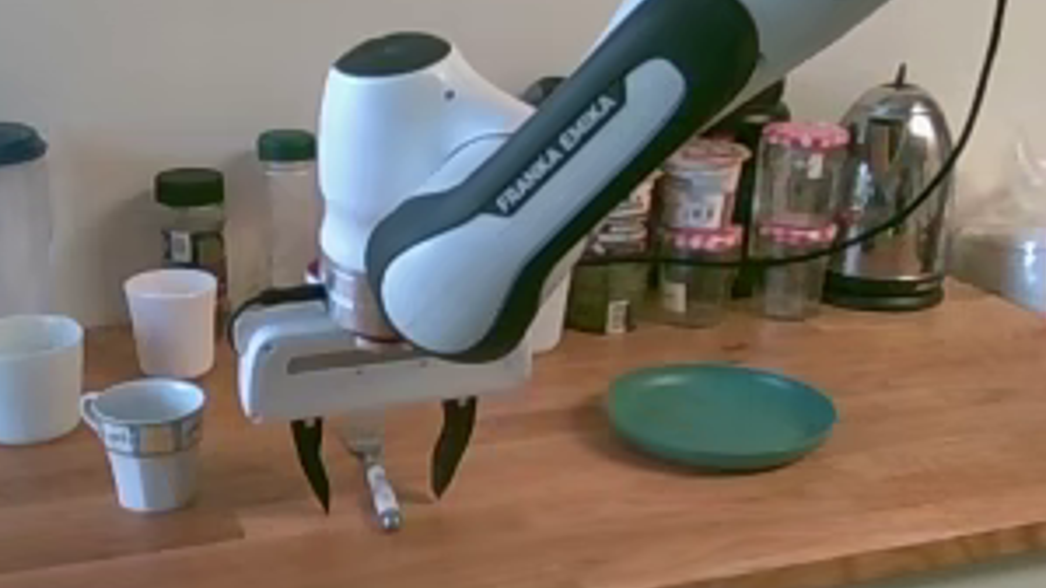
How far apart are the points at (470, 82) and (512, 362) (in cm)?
21.6
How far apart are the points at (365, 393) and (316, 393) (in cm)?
3.4
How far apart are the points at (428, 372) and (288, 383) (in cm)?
9.5
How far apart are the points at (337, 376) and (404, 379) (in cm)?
4.6
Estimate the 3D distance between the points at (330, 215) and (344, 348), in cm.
10.1
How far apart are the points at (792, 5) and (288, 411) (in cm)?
43.3
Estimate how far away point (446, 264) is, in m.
0.715
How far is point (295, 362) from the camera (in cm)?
91.0
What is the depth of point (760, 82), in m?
0.642
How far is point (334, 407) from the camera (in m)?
0.938
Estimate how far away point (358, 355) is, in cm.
91.8
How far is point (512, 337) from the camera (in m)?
0.737
